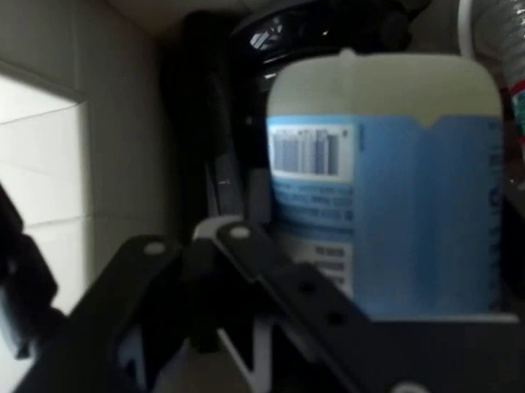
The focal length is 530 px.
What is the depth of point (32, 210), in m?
0.311
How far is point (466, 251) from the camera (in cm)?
12.8
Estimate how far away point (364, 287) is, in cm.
12.6
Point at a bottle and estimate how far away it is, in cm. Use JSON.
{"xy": [385, 122], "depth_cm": 12.6}
